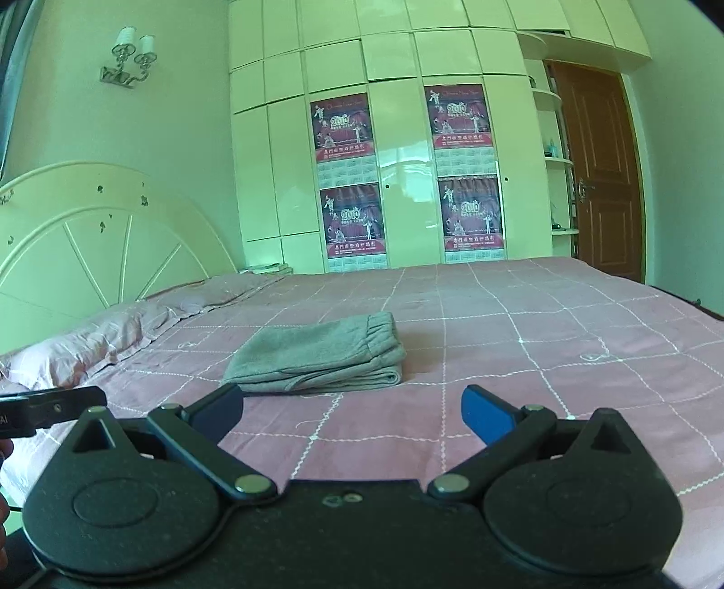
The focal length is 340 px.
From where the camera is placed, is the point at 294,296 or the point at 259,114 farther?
the point at 259,114

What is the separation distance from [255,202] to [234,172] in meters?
0.273

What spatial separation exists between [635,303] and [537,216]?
1.472 metres

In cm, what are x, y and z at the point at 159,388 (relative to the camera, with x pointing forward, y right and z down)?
(55.9, -37.5, 15.3)

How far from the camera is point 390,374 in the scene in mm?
509

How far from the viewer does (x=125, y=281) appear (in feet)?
3.838

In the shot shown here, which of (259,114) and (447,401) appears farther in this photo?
(259,114)

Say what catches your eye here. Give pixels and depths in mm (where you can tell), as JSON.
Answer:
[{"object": "glossy white wardrobe", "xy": [394, 136], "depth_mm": 1890}, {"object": "wall lamp", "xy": [125, 37]}, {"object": "white headboard", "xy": [104, 240], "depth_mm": 1063}, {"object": "brown wooden door", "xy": [597, 177], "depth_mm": 2028}, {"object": "pants", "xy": [319, 356], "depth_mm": 553}]

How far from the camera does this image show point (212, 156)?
181.9 cm

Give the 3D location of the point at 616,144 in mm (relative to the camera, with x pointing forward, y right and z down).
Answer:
(1911, 2141, -1346)

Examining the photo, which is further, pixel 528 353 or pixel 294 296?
pixel 294 296

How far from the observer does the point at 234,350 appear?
74.5 cm

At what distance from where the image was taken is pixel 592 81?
1784 millimetres

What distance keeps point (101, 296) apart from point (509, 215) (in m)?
2.198

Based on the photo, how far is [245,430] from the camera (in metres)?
0.408

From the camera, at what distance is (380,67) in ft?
5.760

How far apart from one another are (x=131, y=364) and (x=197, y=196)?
51.75 inches

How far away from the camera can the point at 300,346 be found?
62.5 centimetres
